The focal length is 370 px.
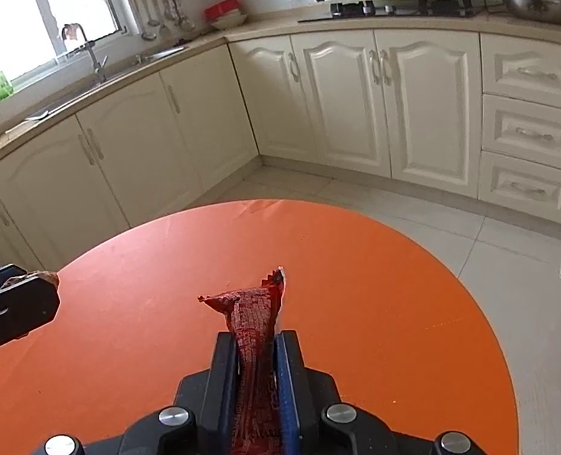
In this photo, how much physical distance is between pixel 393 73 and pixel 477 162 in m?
0.446

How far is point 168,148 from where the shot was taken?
157.1cm

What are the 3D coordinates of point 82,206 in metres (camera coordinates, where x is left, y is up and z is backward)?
(0.778, 0.093, -1.332)

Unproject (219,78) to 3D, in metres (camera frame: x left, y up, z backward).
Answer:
(0.280, 0.717, -1.674)

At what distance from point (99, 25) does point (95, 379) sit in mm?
2106

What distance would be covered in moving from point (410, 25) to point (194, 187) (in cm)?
118.5

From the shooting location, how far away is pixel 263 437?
0.307 feet

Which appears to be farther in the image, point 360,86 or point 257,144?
point 257,144

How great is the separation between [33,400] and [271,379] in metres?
0.317

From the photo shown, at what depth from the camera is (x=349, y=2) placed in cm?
127.7

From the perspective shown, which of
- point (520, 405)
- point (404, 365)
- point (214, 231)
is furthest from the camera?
point (520, 405)

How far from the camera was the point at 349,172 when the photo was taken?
1694 mm

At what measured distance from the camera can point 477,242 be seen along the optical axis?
1248mm

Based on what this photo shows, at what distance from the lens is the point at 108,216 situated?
143.4cm

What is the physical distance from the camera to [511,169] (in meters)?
1.150

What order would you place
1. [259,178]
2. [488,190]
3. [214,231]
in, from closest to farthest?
[214,231] < [488,190] < [259,178]

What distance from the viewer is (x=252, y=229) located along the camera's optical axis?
16.59 inches

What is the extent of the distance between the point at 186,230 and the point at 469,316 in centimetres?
33.3

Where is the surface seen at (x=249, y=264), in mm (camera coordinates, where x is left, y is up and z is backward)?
(31, -37, -376)

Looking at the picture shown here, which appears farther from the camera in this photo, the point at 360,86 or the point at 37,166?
the point at 360,86

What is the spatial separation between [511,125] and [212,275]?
116.8 centimetres

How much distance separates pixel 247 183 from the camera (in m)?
1.943

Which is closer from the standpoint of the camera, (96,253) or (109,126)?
(96,253)
